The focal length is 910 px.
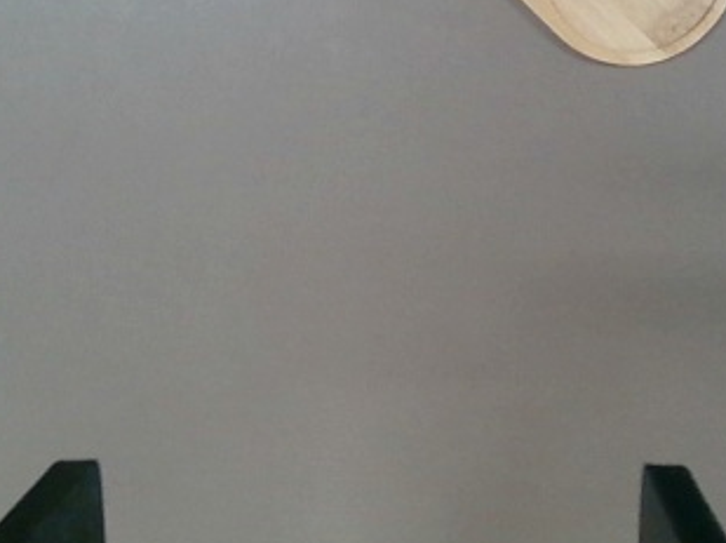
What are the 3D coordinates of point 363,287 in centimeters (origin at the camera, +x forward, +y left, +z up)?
(65.1, -0.1, -1.1)

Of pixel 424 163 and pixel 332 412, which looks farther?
pixel 332 412

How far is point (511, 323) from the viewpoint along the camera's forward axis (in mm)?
646

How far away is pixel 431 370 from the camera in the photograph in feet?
2.169

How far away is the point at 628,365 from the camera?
645 mm

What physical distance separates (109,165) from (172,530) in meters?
0.276

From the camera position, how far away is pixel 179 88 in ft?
2.064

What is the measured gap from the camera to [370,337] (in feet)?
2.165

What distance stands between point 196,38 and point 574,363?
348mm

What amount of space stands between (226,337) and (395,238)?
14.2 centimetres

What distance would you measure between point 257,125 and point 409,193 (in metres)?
0.116

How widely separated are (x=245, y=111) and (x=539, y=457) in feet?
1.063

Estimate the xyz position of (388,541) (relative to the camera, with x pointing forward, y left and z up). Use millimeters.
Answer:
(698, -20, -198)

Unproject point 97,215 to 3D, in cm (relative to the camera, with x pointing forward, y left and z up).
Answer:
(65.8, 18.7, 4.1)

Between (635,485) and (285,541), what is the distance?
262 mm

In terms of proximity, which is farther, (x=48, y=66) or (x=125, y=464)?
(x=125, y=464)

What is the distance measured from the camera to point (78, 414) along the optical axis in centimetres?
69.8

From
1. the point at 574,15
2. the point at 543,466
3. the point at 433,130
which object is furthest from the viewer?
the point at 543,466

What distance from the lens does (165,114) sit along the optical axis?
24.99 inches

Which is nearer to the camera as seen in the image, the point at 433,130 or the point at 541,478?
the point at 433,130

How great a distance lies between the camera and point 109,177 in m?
0.651

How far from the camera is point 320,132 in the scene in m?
0.627

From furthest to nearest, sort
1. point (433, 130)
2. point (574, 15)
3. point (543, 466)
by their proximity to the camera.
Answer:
point (543, 466) > point (433, 130) > point (574, 15)
